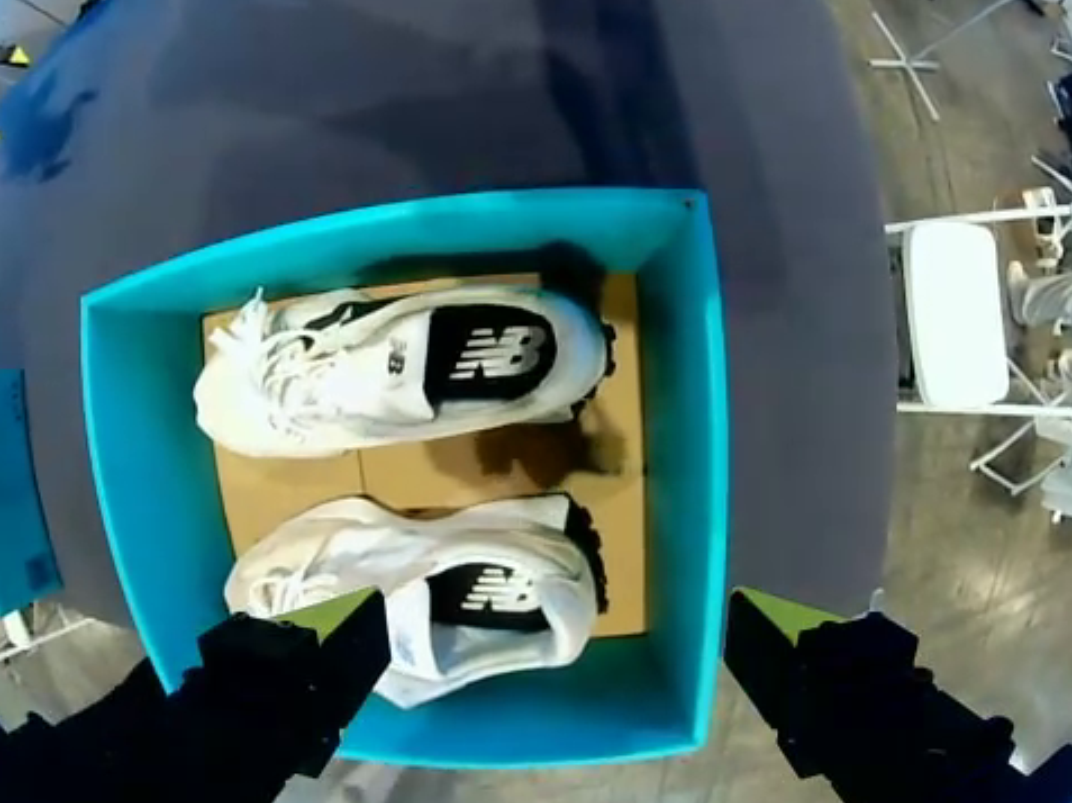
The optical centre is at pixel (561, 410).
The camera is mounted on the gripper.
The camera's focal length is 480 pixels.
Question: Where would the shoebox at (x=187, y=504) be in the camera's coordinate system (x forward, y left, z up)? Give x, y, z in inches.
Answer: (11.2, 11.6, -2.7)

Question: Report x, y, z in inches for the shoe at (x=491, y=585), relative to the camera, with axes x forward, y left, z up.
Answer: (11.8, 1.8, -4.4)

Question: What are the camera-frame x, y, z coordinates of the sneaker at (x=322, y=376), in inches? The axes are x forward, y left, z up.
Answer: (9.3, 5.1, 0.9)

